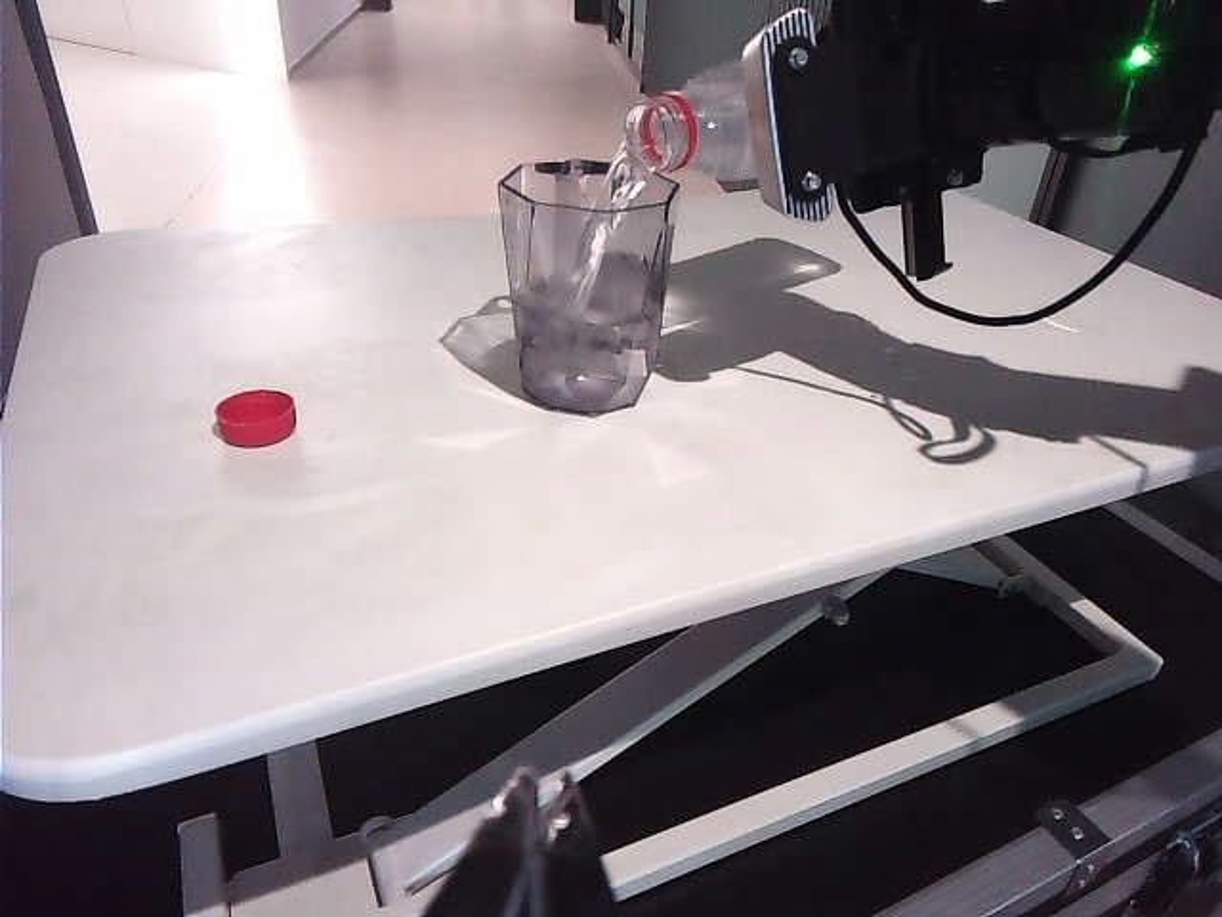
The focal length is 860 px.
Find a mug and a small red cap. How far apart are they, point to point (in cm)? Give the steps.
Mug: at (585, 287), depth ≈ 39.3 cm
Small red cap: at (254, 413), depth ≈ 39.2 cm
Gap across the image ≈ 15.9 cm
Depth gap = 39.3 − 39.2 = 0.1 cm
Total distance = √(gap across the image² + depth gap²) = √(15.9² + 0.1²) = 15.9 cm
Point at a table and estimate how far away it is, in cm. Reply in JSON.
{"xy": [380, 556], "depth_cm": 33.0}
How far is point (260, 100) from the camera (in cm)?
482.8
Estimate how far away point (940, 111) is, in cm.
36.6
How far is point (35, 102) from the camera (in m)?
2.170
